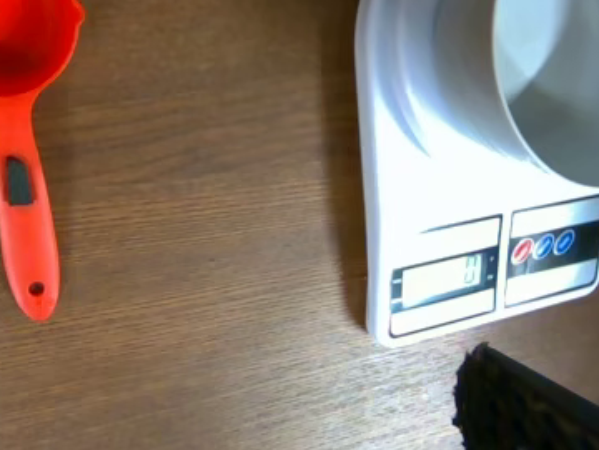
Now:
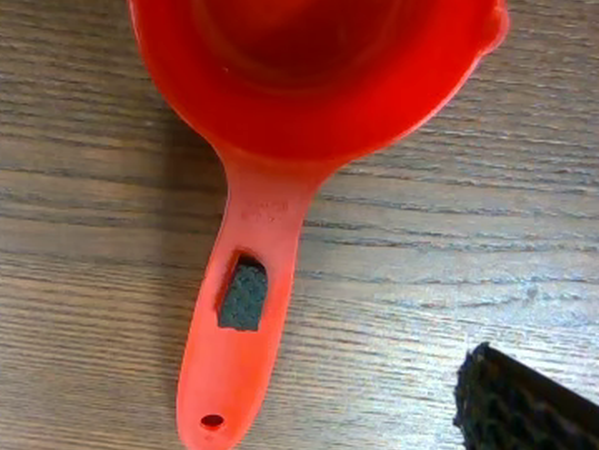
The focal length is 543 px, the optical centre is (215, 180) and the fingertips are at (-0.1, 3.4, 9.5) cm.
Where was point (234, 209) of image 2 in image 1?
out of view
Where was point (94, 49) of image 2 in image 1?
out of view
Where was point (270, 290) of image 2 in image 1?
[30, 173]
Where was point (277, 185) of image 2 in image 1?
[11, 111]
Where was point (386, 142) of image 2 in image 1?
[56, 73]
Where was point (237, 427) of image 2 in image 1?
[52, 288]
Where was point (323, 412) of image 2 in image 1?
[104, 267]
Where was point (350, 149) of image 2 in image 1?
[40, 81]
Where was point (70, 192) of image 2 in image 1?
out of view
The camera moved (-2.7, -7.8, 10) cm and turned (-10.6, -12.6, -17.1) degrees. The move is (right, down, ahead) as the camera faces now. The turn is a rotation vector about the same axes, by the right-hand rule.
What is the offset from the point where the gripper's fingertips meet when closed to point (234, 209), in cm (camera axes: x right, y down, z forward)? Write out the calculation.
Same point in image 1: out of view, so can't triangulate
Estimated depth ≈ 10.4 cm
Right of the camera = (x - centre x) * depth / focal length = (234 - 215) * 10.4 / 543 = 0.4 cm
Down from the camera = (y - centre y) * depth / focal length = (209 - 180) * 10.4 / 543 = 0.6 cm
Offset = (right, down, depth) - fingertips = (0.4, 0.6, 10.4) - (-0.1, 3.4, 9.5) = (0.5, -2.8, 0.9) cm
Between the fingers? no
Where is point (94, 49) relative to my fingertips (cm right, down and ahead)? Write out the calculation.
Same point in image 1: out of view, so can't triangulate
Estimated depth ≈ 11.6 cm
Right of the camera = (x - centre x) * depth / focal length = (94 - 215) * 11.6 / 543 = -2.6 cm
Down from the camera = (y - centre y) * depth / focal length = (49 - 180) * 11.6 / 543 = -2.8 cm
Offset = (right, down, depth) - fingertips = (-2.6, -2.8, 11.6) - (-0.1, 3.4, 9.5) = (-2.5, -6.2, 2.1) cm
Between the fingers? no
